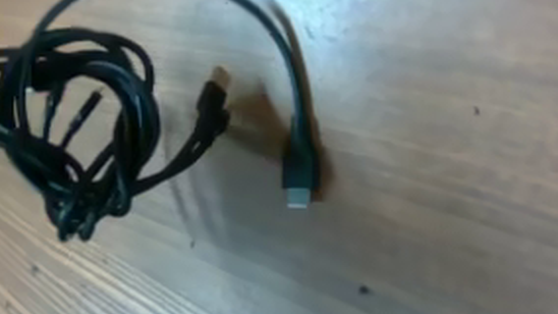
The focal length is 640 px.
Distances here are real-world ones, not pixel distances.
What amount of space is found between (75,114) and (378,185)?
25.8 cm

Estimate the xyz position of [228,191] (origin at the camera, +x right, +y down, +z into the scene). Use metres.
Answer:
(-0.032, 0.021, 0.397)

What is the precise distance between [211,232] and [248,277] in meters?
0.038

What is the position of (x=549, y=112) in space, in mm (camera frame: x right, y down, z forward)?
(116, -20, 296)

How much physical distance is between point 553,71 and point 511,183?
5.2 cm

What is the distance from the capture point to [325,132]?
0.358 m

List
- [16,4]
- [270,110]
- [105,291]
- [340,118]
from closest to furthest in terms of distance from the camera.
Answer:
[340,118], [270,110], [105,291], [16,4]

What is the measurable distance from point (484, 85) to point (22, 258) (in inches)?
15.66

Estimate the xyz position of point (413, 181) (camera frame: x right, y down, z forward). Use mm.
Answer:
(65, 12, 330)

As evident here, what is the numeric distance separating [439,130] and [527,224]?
0.058 m

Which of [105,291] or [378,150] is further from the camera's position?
[105,291]

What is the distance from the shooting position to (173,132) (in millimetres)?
424

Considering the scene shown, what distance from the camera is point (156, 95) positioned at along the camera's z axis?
1.421 ft

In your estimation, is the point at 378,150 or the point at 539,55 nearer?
the point at 539,55

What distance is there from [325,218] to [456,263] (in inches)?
2.87

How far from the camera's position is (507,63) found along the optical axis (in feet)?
1.001

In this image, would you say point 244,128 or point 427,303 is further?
point 244,128

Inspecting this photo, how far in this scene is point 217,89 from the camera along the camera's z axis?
1.266 feet

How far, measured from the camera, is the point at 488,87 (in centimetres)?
31.0

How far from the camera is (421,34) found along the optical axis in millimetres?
328

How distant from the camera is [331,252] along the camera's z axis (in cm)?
35.7

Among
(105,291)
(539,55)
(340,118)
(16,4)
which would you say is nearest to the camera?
(539,55)

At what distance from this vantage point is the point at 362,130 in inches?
13.63
